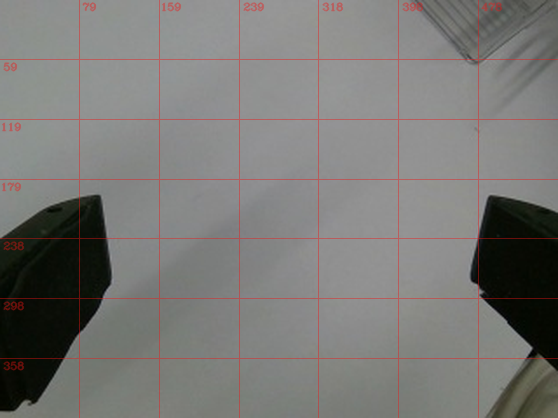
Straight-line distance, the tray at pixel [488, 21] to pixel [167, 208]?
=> Roughly 291 mm.
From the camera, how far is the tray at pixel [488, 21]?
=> Roughly 305 mm.
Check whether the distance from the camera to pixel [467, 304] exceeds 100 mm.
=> Yes.
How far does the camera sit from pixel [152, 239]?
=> Roughly 194 mm.
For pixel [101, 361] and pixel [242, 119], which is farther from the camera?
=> Pixel [242, 119].
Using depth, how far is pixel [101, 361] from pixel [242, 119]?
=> Roughly 149 mm.
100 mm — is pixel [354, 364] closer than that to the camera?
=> No.
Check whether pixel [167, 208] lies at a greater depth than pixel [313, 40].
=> No.
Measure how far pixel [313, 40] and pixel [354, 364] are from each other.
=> Roughly 206 mm.
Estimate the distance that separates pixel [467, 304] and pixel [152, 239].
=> Roughly 190 mm.
